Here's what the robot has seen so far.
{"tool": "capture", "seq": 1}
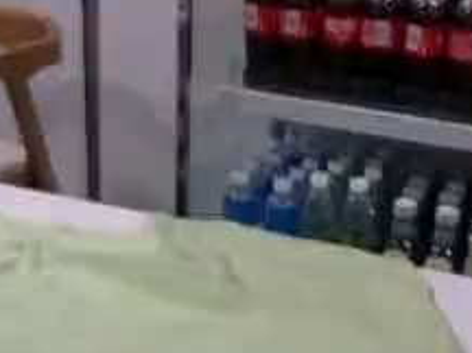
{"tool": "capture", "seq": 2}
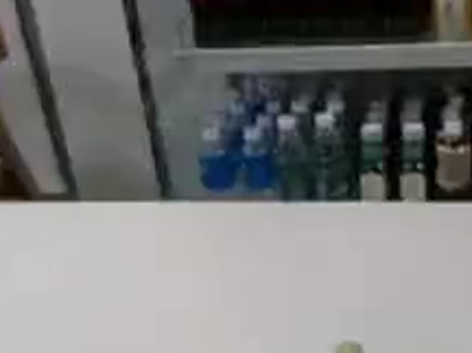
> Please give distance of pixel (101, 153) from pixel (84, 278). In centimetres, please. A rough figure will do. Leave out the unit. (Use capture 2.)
172
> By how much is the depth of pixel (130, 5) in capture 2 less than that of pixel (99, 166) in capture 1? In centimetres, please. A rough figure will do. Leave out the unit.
95
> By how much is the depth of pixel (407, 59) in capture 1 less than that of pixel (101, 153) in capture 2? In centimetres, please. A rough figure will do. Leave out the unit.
103
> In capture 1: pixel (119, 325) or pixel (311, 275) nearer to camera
pixel (119, 325)
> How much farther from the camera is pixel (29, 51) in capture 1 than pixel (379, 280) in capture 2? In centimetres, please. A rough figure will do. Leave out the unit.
109
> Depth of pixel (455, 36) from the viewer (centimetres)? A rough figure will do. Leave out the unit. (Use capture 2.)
117
